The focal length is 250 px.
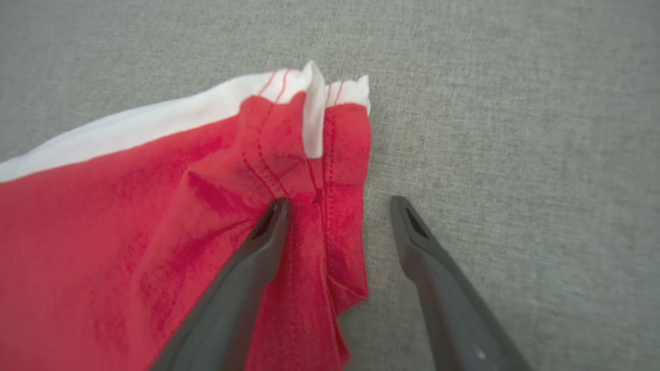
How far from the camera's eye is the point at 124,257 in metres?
0.10

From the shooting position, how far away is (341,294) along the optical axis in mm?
92

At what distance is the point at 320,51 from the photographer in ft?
0.39

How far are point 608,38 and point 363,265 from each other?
134 mm

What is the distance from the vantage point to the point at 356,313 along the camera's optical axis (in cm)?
9.3

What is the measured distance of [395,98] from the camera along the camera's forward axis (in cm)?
10.6

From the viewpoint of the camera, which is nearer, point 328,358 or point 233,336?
point 233,336

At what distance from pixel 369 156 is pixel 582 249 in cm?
7.9

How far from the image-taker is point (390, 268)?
0.307ft

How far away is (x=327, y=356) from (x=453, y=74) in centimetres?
11.8

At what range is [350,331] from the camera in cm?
9.2

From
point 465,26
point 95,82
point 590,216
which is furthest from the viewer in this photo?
point 95,82

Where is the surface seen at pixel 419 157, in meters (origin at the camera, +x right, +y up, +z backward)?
(0.035, 0.010, -0.099)

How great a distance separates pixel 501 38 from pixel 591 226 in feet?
0.26

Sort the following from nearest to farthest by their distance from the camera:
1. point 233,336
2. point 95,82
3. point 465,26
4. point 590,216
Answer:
point 233,336 → point 590,216 → point 465,26 → point 95,82

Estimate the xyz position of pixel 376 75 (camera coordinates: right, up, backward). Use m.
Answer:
(0.020, 0.047, -0.110)

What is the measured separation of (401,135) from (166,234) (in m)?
0.10

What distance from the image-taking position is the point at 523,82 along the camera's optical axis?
0.10 m

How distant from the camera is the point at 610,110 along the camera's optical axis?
90 millimetres

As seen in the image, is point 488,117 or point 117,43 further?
point 117,43

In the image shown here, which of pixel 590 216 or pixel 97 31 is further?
pixel 97 31

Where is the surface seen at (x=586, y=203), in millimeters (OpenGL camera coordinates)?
(89, -6, -86)

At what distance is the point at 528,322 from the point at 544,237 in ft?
0.10
